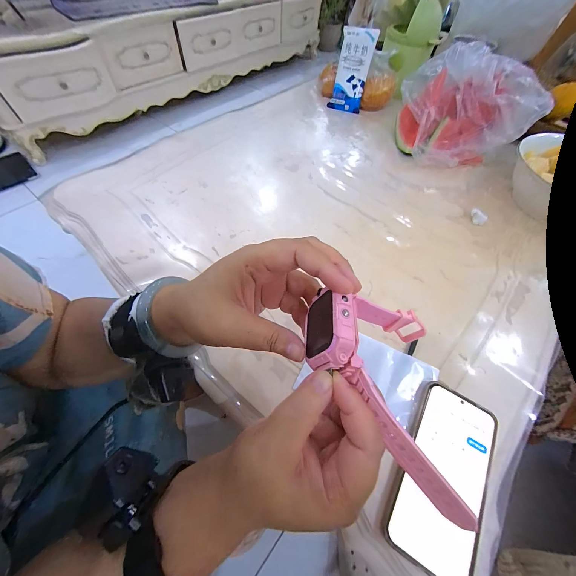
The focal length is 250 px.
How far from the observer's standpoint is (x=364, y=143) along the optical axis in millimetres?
589

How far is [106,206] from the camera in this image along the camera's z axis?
43.3cm

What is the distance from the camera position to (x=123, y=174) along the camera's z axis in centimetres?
46.8

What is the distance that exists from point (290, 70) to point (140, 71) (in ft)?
4.288

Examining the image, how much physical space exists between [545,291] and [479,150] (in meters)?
0.322

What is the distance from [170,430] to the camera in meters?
0.324

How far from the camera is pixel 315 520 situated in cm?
13.5

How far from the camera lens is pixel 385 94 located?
0.654m

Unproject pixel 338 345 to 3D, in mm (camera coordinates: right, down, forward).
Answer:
(29, 33, 141)

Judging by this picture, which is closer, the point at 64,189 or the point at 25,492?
the point at 25,492

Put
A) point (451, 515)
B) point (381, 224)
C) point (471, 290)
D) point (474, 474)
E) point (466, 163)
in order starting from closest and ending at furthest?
point (451, 515) → point (474, 474) → point (471, 290) → point (381, 224) → point (466, 163)

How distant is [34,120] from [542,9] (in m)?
1.855

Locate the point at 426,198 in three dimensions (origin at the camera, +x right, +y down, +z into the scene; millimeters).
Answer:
(273, -176, 488)

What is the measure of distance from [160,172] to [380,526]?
2.002 ft

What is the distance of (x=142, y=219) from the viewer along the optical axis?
41.9 cm

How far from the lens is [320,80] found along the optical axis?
0.704m

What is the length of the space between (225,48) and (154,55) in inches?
18.39

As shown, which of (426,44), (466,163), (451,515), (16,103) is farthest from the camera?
(16,103)

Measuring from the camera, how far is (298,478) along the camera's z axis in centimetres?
14.2

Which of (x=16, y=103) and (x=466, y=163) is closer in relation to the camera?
(x=466, y=163)

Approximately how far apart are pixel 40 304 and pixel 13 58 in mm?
1528

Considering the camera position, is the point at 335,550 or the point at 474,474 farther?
the point at 335,550

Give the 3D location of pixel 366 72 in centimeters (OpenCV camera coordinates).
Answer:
(20.1, -55.3, 63.7)
